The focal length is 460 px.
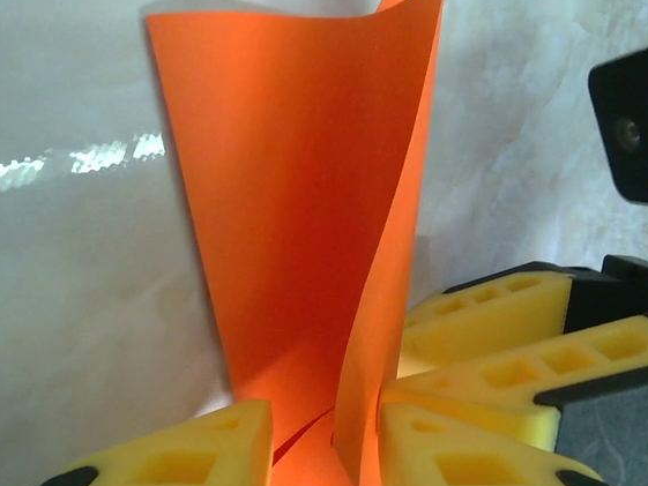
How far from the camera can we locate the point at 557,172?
0.697 ft

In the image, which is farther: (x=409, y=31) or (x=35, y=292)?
(x=409, y=31)

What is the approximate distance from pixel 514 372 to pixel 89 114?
9.4 centimetres

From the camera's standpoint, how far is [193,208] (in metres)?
0.089

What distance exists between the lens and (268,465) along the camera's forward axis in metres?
0.087

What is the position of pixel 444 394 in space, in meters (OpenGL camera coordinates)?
(0.024, -0.030, -0.090)

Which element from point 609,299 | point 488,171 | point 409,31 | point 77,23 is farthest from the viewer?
point 488,171

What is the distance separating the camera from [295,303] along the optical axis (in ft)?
0.357

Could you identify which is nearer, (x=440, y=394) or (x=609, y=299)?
(x=440, y=394)

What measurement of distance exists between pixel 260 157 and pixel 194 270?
27 millimetres

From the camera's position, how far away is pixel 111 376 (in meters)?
0.084

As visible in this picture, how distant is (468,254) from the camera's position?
6.59 inches

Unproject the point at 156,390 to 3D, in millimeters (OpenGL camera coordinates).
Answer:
(-34, -30, -91)

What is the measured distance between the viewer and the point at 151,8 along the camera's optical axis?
8.0 cm

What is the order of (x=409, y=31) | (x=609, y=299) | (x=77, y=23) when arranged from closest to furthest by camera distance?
1. (x=77, y=23)
2. (x=409, y=31)
3. (x=609, y=299)

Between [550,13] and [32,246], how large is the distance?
7.80 inches

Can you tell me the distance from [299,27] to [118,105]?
0.141 feet

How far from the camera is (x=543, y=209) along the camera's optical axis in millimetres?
208

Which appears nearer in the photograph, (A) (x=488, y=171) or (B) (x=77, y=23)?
(B) (x=77, y=23)

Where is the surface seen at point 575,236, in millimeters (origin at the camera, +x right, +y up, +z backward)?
(136, 4, -245)

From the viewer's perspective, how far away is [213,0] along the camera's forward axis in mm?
87

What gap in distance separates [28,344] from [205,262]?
3.4 cm

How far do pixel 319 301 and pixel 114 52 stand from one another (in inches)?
2.68
